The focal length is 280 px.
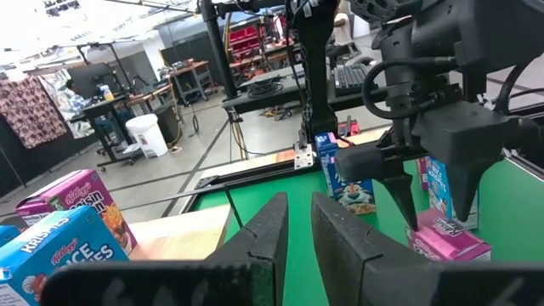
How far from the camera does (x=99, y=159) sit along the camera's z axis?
14.487 ft

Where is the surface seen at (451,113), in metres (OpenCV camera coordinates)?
(0.152, -0.036, 0.234)

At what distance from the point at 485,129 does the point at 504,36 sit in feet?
0.215

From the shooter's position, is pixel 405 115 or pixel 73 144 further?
pixel 73 144

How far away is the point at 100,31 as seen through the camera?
15.189ft

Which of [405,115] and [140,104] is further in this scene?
[140,104]

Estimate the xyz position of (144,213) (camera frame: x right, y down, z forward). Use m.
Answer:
(-1.238, 0.552, 2.601)

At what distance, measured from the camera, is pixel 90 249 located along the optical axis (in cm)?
21.9

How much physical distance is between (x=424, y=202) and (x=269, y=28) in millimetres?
4330

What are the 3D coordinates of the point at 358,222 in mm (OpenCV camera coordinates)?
(24, 19, 78)

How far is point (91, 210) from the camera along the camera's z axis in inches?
9.00

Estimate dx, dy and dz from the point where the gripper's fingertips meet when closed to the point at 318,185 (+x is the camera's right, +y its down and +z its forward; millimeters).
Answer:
(93, 52, 542)

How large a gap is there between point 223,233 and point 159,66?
546.5cm

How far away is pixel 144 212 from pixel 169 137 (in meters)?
1.862

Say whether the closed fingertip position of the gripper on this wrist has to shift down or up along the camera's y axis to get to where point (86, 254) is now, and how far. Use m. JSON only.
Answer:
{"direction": "down", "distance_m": 0.059}

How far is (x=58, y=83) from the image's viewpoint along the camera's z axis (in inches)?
183.33

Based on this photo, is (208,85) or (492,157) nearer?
(492,157)

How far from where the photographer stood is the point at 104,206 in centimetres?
33.9

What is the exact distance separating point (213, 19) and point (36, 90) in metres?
5.099

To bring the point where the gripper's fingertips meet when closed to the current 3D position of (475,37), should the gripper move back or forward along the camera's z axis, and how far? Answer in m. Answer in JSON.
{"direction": "forward", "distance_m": 0.073}

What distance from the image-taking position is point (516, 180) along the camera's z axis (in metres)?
0.483

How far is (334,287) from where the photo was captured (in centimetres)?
7.7

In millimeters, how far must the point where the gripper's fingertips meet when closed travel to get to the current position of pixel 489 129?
185

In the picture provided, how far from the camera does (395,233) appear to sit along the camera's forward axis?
1.499 feet

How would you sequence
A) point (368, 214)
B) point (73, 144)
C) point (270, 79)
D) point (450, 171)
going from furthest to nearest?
point (73, 144) > point (270, 79) > point (368, 214) > point (450, 171)

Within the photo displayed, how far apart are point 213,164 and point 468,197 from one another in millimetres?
3056

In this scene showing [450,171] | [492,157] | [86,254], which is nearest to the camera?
[86,254]
